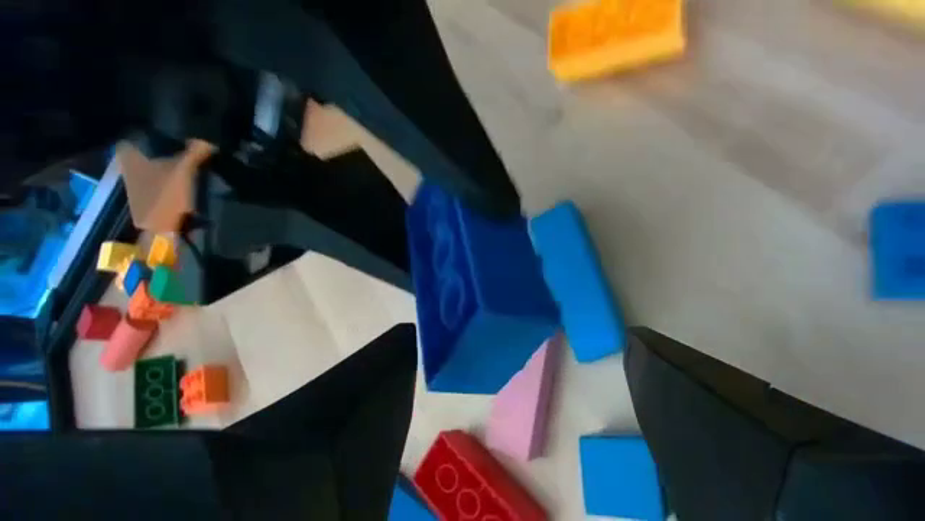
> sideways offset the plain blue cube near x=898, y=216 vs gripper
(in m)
0.132 m to the right
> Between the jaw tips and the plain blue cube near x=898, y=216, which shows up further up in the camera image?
the plain blue cube near x=898, y=216
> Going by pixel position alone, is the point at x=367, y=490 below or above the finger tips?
below
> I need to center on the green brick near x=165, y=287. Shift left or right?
left
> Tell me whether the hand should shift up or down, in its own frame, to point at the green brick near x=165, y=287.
down
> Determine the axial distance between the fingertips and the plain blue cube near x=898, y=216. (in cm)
5.3 cm
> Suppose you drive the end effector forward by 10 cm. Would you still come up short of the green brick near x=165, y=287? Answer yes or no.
yes
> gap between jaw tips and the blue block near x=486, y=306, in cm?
1.7 cm
